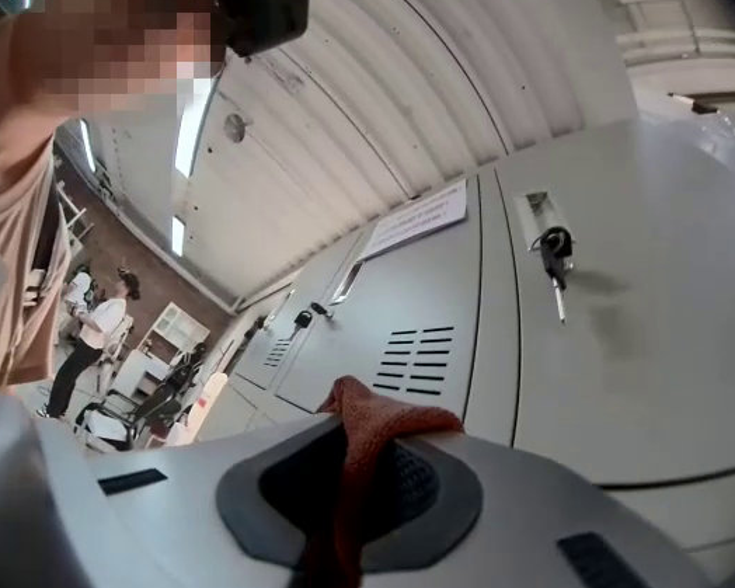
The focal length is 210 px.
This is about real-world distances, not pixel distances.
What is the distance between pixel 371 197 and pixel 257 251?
6.325 ft

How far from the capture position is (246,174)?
1799 mm

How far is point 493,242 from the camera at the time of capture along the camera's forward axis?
0.664ft

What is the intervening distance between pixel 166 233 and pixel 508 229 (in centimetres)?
507.2

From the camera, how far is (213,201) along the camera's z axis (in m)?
2.221

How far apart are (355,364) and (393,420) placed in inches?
5.45

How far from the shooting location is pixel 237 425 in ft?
0.912

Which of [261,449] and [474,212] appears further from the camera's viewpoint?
[474,212]

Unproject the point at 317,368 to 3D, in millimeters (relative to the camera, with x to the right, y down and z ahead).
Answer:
(-62, 93, 250)

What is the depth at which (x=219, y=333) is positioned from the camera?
3883 millimetres

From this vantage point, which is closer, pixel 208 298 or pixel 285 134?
pixel 285 134

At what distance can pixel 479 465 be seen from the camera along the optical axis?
0.165 feet

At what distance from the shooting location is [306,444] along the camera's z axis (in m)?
0.068

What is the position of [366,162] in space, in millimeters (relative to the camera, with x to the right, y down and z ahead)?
(1, -967, 1430)

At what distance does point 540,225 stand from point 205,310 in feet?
16.687

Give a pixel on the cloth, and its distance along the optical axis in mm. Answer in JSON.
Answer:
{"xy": [354, 468], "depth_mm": 75}

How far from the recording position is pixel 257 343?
0.495 metres

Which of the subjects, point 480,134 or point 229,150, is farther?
point 229,150
